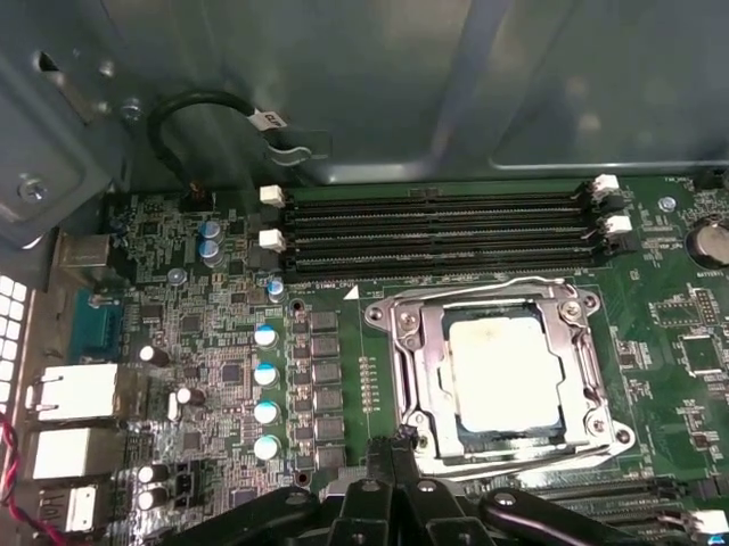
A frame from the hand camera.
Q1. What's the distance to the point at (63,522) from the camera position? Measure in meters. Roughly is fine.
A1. About 0.15 m

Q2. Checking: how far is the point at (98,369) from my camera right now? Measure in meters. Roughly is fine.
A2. About 0.15 m

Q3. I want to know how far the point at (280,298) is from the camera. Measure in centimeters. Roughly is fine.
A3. About 19 cm

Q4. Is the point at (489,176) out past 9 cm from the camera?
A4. Yes

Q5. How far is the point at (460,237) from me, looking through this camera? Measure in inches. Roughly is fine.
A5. About 8 in

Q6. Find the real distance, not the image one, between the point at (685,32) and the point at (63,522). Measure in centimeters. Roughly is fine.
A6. About 26 cm

